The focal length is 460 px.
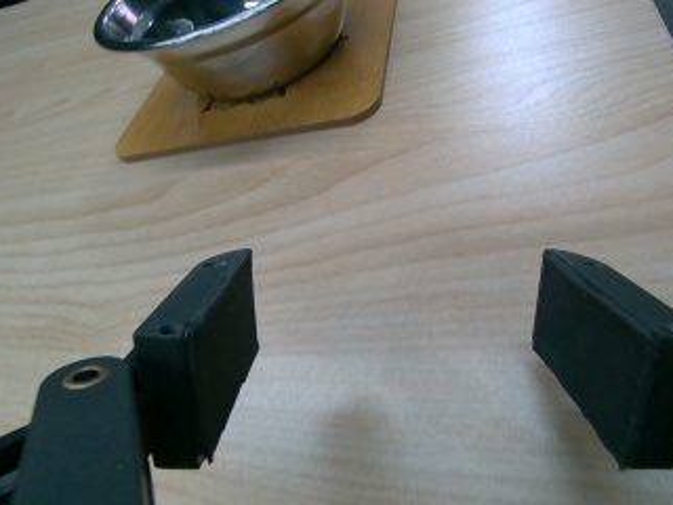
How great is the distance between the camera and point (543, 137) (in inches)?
6.01

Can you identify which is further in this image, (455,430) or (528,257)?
(528,257)

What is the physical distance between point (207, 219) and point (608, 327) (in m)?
0.151

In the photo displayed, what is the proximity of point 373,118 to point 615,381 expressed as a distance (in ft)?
0.480

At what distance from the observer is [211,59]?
0.189 meters

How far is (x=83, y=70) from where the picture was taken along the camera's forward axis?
0.335 metres

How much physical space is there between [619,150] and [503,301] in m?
0.066

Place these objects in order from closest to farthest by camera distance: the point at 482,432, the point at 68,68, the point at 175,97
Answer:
1. the point at 482,432
2. the point at 175,97
3. the point at 68,68

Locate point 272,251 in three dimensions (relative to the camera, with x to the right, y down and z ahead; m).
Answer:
(-0.022, 0.000, 0.162)

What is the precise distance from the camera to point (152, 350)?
69 millimetres

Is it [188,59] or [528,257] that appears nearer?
[528,257]

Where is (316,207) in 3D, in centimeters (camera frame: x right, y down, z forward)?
(-0.7, -1.7, 16.8)

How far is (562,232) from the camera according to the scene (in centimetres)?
12.8

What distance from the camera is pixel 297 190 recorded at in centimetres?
17.8

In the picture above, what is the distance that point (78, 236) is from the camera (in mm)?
207

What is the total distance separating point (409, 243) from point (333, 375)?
4.8 cm

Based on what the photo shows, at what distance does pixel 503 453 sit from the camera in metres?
0.100

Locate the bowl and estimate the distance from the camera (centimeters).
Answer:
(232, 43), 18.0 centimeters
